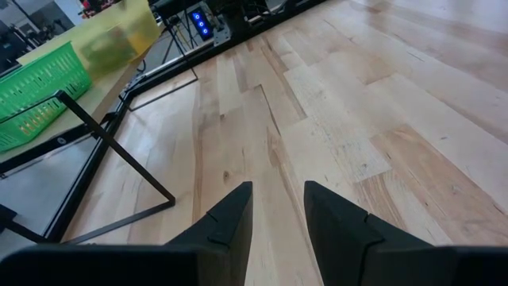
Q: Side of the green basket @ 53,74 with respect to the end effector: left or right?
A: Left.
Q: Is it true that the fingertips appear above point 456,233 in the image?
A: Yes.
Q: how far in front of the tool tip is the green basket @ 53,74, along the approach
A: Around 186 mm.
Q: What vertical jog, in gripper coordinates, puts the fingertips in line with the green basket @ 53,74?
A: Up by 34 mm.
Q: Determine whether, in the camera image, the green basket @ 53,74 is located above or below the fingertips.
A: Above.
